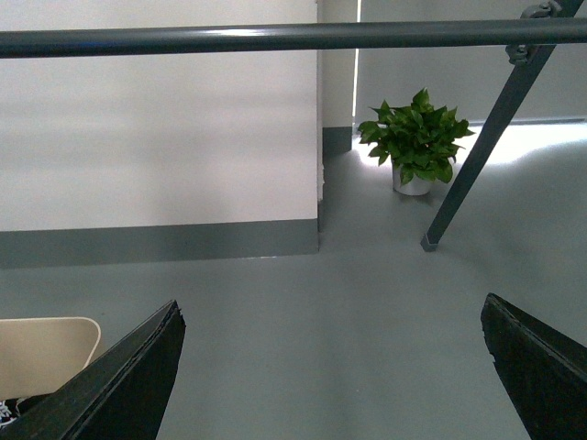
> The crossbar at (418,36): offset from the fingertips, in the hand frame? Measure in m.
right: 0.123, then up: 0.050, then forward: 0.357
